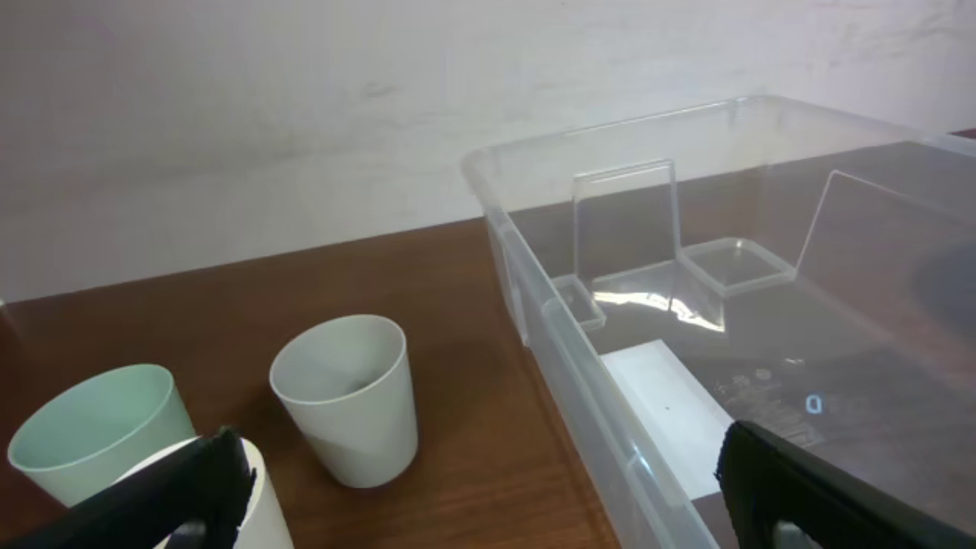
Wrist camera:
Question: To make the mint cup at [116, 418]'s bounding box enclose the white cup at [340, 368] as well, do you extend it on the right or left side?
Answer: right

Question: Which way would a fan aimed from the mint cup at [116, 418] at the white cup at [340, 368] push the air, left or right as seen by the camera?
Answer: right

